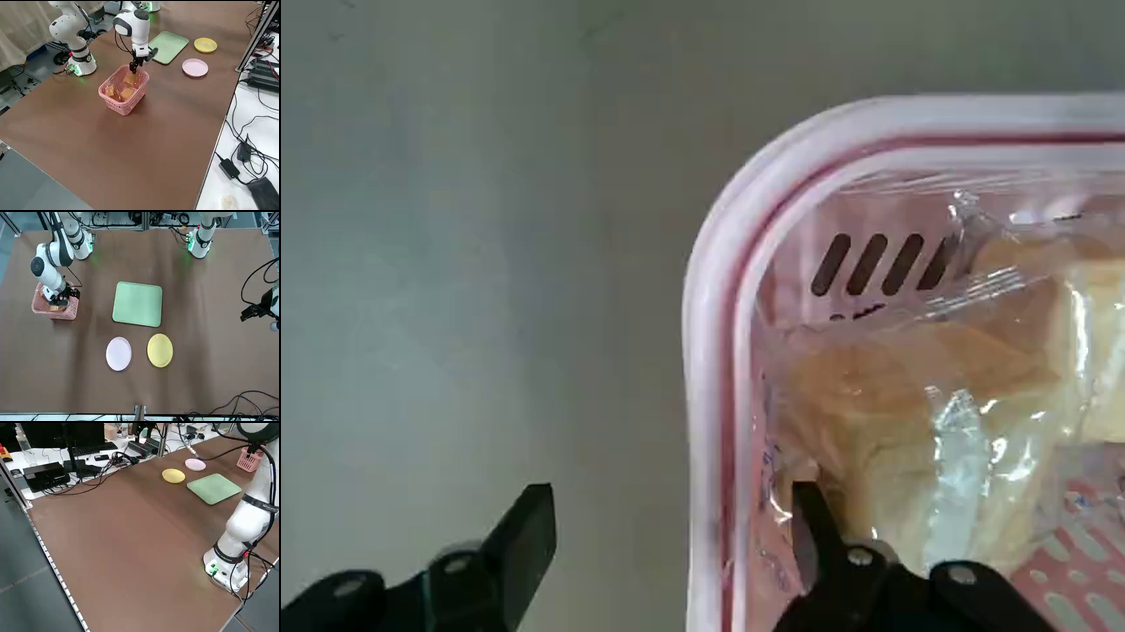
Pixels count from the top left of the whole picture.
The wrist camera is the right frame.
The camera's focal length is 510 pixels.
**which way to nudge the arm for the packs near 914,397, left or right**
right

